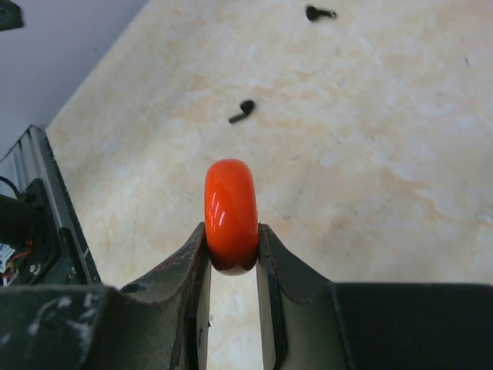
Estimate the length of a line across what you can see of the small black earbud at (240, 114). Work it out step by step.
Actual size ≈ 3.0 cm
Endpoints: (234, 123), (252, 100)
Apparent size = √((252 − 234)² + (123 − 100)²) = 29 px
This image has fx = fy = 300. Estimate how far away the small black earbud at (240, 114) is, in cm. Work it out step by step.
Depth = focal length × actual size / apparent size = 300 × 3.0 / 29 = 31.0 cm
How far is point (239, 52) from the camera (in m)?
0.364
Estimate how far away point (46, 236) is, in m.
0.406
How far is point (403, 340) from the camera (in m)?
0.031
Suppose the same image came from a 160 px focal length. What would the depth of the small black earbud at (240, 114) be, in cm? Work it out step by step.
Depth = focal length × actual size / apparent size = 160 × 3.0 / 29 = 16.6 cm
